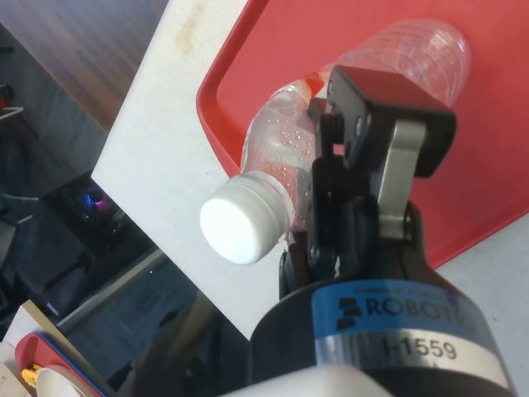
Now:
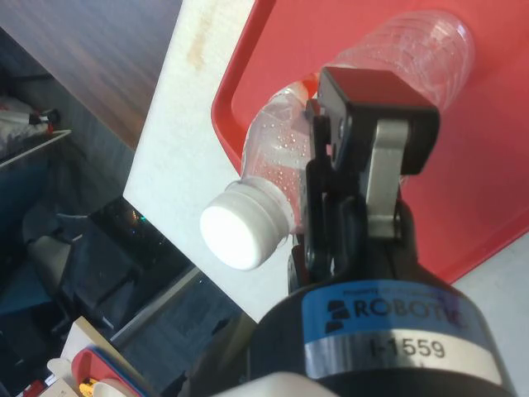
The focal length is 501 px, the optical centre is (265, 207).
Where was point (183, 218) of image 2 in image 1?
[154, 204]
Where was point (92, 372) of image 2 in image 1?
[36, 358]
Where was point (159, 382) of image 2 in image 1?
[99, 373]
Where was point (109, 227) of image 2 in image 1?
[62, 210]
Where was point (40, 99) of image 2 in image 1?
out of view
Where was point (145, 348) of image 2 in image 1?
[86, 338]
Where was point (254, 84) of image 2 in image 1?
[243, 74]
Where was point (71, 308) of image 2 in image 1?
[11, 293]
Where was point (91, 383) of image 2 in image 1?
[35, 369]
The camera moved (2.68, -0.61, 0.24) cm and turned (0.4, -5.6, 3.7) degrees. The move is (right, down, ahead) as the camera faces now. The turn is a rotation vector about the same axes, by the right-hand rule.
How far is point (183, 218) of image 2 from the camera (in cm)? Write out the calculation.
In image 1: (154, 204)
Lens distortion: small
Without the rotation = (154, 204) rotated by (-0.4, 5.6, -3.7) degrees = (205, 213)
Shift in x = 205 - 183 = 22 px
Pixels from centre = 205 - 265 = -60 px
Depth = (focal length × move right - pixels from centre × move ahead) / shift = (501 × 2.68 - (-60) × 0.24) / 22 = (1342.68 - (-14.4)) / 22 = 1357.08 / 22 = 61.7 cm
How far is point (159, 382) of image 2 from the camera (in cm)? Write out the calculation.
In image 1: (99, 373)
Lens distortion: small
Without the rotation = (99, 373) rotated by (-0.4, 5.6, -3.7) degrees = (162, 381)
Shift in x = 162 - 159 = 3 px, too small to triangulate
Depth ≈ 302.3 cm
